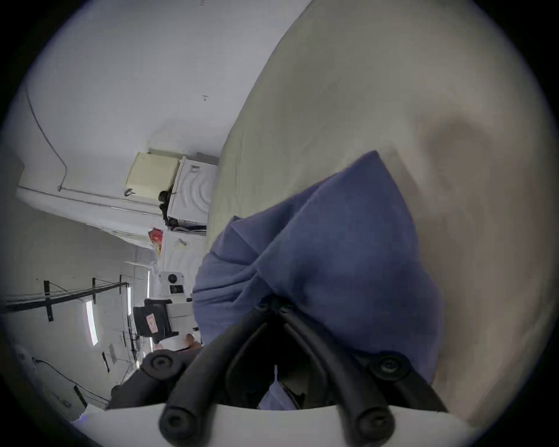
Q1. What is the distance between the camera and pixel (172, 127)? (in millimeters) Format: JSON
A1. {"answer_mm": 1002}

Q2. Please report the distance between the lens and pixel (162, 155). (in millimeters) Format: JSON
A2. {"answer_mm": 1219}

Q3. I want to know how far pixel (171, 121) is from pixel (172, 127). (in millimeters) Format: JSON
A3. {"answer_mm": 66}

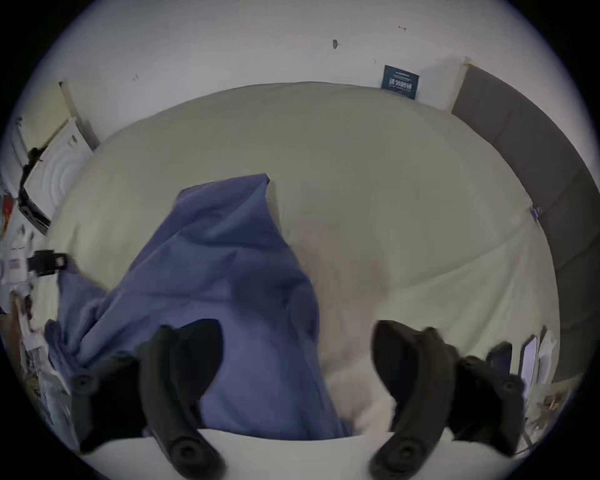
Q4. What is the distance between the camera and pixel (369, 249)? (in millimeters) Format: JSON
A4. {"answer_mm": 174}

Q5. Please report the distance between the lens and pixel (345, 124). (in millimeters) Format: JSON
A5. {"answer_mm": 293}

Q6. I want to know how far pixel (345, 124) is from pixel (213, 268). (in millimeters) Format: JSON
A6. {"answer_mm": 338}

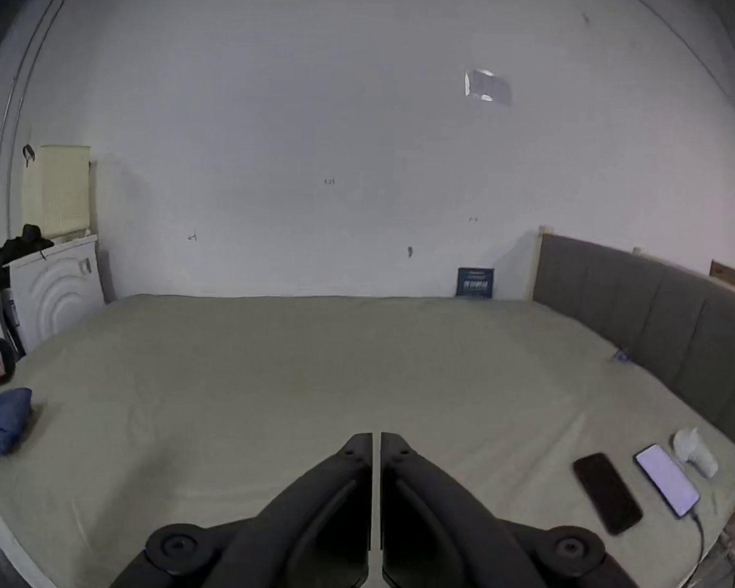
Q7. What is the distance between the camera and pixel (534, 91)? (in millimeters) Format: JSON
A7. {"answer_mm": 934}

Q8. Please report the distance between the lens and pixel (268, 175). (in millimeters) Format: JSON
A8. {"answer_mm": 1043}

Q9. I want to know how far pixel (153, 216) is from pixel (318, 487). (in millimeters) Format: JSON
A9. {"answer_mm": 1485}

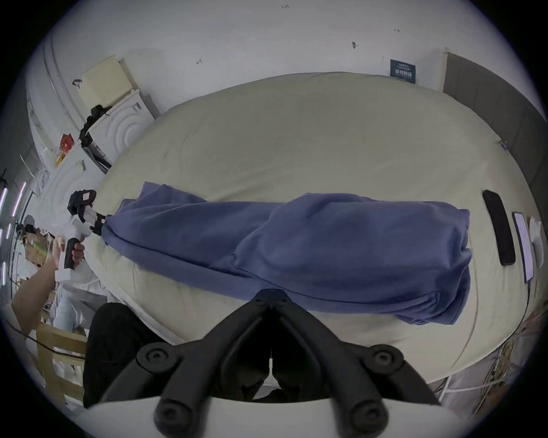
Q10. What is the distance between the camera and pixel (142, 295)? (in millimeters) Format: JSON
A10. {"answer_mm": 190}

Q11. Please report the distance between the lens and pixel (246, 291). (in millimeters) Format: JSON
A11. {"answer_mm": 163}

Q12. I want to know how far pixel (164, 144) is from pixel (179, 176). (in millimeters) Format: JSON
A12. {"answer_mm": 291}

